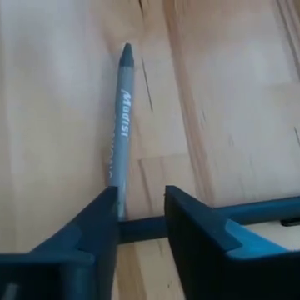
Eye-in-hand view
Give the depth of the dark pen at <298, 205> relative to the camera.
The dark pen at <298, 205> sits about 12.9 cm away.
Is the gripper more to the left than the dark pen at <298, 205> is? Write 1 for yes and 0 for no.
1
